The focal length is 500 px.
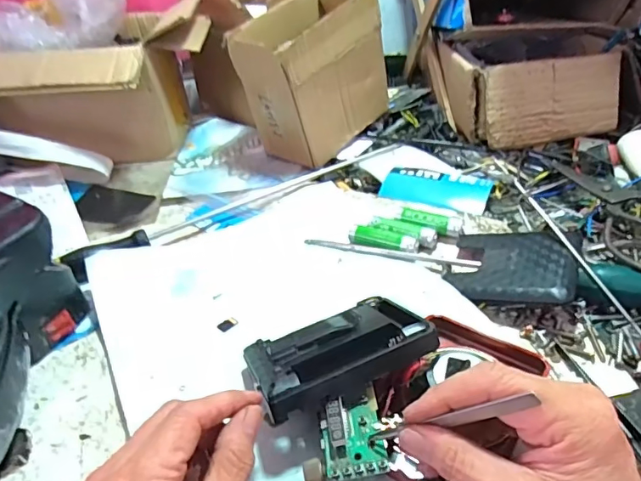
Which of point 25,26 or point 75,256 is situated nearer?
point 75,256

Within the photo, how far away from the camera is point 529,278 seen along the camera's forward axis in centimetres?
37.9

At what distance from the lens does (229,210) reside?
540 millimetres

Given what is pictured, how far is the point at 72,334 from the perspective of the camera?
424 millimetres

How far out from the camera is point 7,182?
584 mm

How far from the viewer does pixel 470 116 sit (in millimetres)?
556

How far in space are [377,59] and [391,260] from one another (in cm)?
27.0

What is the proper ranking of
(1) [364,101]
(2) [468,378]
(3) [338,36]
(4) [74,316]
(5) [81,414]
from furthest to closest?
(1) [364,101] → (3) [338,36] → (4) [74,316] → (5) [81,414] → (2) [468,378]

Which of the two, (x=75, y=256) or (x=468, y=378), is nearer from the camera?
(x=468, y=378)

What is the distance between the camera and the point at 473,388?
241 mm

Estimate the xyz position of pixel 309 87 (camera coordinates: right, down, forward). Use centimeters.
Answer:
(-1.1, -15.6, 52.2)

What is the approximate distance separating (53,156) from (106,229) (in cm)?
11.2

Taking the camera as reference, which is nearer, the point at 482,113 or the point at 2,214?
the point at 2,214

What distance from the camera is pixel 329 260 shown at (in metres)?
0.456

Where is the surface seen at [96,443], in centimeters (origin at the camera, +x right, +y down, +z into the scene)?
(-15.0, 13.6, 33.7)

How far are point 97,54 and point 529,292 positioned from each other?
1.594ft

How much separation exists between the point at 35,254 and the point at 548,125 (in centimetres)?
49.3

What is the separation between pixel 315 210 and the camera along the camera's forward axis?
51.7 cm

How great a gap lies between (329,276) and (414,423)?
200 mm

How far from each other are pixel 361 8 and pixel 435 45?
14.8 centimetres

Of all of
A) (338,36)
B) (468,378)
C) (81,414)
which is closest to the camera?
(468,378)

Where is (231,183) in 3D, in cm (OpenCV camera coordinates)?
(-10.1, -6.5, 57.5)

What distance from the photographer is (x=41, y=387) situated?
381 mm
